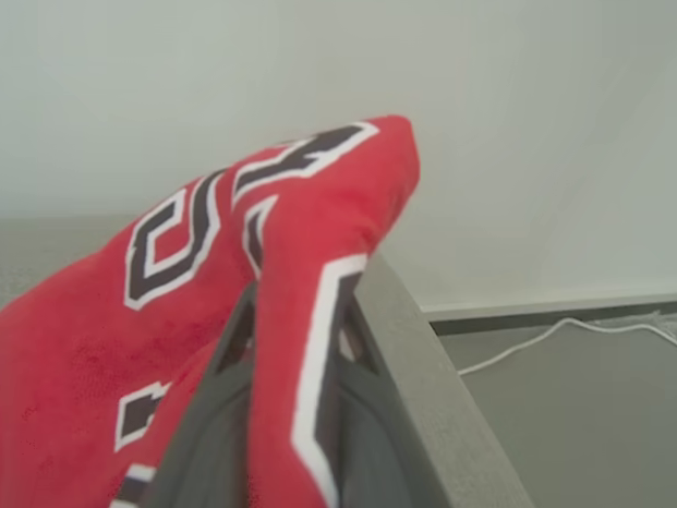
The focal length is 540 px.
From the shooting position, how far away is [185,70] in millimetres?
474

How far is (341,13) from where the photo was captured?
481 millimetres

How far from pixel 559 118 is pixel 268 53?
1.186 feet

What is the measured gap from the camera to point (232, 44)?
1.545ft

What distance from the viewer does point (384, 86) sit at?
0.546 metres

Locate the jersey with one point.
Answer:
(282, 413)

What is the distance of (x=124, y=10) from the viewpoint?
42.3cm

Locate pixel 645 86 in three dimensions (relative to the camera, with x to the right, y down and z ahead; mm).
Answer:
(370, -201, 649)

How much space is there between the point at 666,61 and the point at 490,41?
246 mm

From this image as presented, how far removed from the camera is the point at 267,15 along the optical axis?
0.462 m

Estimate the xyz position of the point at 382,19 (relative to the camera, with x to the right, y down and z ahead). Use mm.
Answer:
(41, -220, 496)

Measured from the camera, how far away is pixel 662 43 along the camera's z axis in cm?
60.7

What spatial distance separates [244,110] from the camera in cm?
52.0

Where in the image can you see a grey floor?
(654, 458)

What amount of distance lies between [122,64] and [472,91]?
1.162 ft

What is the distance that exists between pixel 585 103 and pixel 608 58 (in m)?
0.055
